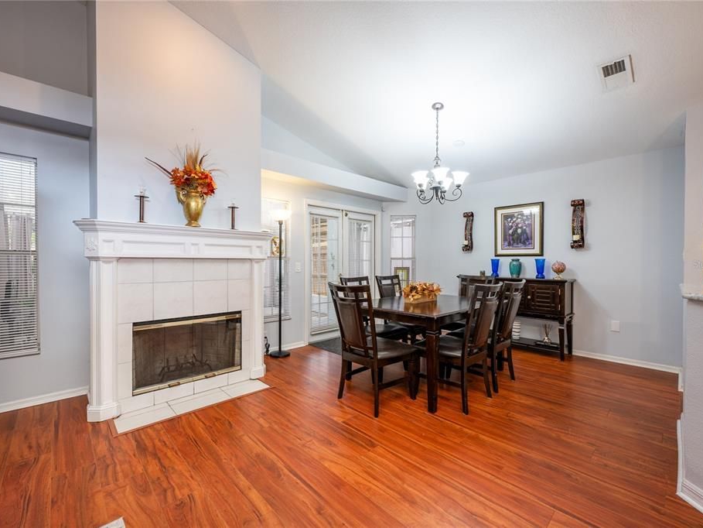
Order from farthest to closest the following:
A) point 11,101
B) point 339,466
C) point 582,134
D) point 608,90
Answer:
point 582,134, point 608,90, point 11,101, point 339,466

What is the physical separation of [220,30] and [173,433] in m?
3.56

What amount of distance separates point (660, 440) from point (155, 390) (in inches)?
151

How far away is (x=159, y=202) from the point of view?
9.48 feet

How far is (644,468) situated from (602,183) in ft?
11.4

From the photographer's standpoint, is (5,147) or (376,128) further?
(376,128)

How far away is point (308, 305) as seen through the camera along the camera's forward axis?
4.95m

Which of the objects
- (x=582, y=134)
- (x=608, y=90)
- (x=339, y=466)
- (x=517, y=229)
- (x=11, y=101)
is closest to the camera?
(x=339, y=466)

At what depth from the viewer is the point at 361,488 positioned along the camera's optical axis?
6.05 ft

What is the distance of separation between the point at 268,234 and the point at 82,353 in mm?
2056

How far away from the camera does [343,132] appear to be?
448 centimetres

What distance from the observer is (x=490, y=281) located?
4393 mm

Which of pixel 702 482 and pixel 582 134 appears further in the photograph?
pixel 582 134

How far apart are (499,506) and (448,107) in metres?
3.54

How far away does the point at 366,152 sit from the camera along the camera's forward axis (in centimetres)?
496

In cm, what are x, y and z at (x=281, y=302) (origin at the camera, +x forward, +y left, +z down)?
(455, 96, 52)

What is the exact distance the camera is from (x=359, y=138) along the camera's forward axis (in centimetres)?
458

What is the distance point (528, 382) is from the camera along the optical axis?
3.44 metres

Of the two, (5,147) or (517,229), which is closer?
(5,147)

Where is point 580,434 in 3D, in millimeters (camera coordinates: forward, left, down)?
(2441, -1623, 1213)

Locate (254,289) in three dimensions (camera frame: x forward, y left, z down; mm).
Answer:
(3463, 1012, 262)

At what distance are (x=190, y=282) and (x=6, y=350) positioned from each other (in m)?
1.54

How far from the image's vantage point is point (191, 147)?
121 inches
